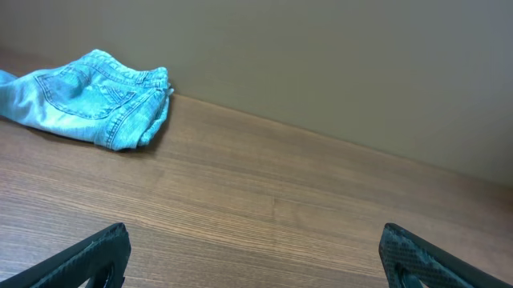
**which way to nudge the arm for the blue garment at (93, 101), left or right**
left

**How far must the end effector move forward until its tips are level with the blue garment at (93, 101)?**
0.337 meters

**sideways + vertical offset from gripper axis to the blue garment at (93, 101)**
left 0.267 meters, down 0.049 meters

